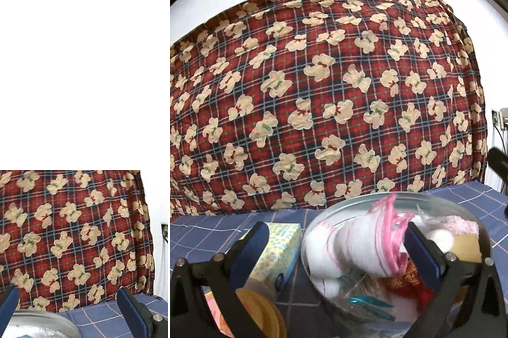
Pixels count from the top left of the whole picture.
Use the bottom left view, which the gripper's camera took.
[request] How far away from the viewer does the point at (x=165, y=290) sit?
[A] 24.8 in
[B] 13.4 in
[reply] A
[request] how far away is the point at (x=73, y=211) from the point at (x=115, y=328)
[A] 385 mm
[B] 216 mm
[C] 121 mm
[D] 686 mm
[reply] A
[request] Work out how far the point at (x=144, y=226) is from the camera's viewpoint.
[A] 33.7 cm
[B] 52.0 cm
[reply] B
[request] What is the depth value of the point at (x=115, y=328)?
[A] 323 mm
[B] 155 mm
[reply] A
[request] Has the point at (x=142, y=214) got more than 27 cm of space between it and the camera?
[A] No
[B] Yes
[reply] B
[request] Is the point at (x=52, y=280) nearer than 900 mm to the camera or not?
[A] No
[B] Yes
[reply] B
